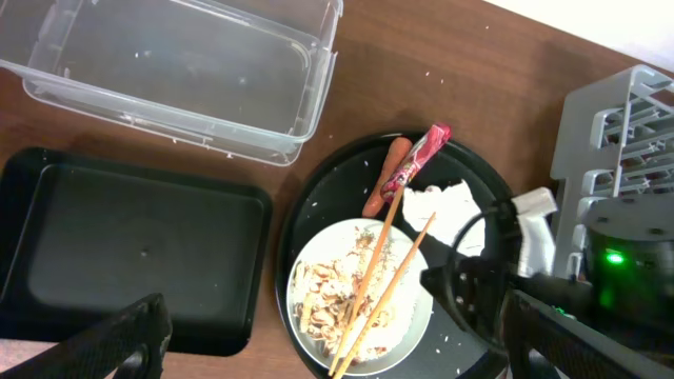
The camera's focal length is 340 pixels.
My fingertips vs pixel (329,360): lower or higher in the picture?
higher
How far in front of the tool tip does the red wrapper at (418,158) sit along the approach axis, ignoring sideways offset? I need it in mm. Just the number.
354
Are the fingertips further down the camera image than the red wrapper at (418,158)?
yes
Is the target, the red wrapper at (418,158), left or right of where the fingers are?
right
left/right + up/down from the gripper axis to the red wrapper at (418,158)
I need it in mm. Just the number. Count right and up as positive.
105, -89
